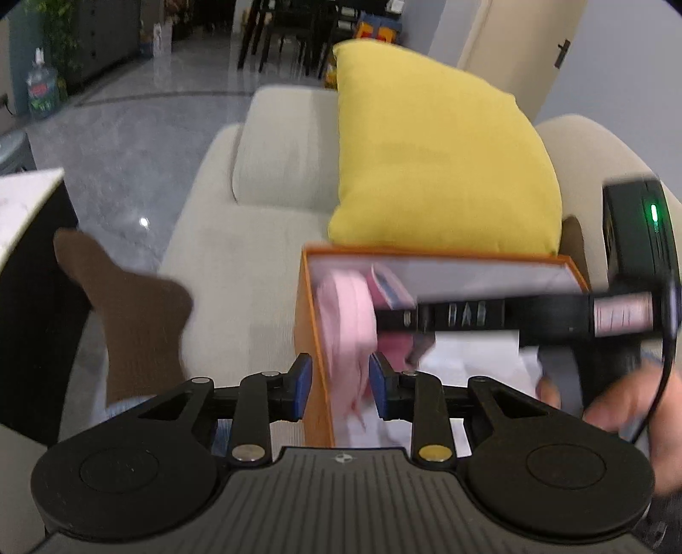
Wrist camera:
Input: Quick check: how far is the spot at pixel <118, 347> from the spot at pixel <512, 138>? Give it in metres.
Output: I'd say 0.604m.
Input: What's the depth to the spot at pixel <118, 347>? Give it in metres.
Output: The camera is 0.241m from the spot at pixel <118, 347>.
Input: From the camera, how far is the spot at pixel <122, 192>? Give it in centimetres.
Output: It's about 95.1cm away.
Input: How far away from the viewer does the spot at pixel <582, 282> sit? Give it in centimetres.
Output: Roughly 27.6cm.
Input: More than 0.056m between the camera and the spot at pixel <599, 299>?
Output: Yep.
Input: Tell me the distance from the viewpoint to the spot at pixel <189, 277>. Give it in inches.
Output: Somewhere near 14.0in.
